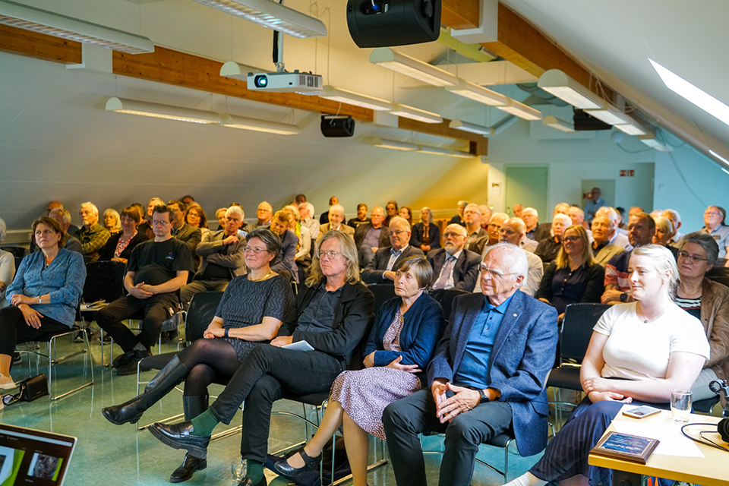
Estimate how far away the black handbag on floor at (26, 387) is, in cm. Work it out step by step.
Edges: (2, 400), (47, 382)
Real size ~ 33.8 cm
Size in pixels = sqrt((47 - 2)**2 + (400 - 382)**2) = 48 px
Focal length ~ 650 px
Depth = focal length * real size / size in pixels = 650 * 33.8 / 48 = 457.7 cm
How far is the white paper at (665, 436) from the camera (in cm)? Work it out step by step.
Edges: (612, 422), (704, 456)
Real size ~ 32.7 cm
Size in pixels = sqrt((704 - 612)**2 + (456 - 422)**2) = 98 px
Depth = focal length * real size / size in pixels = 650 * 32.7 / 98 = 216.9 cm
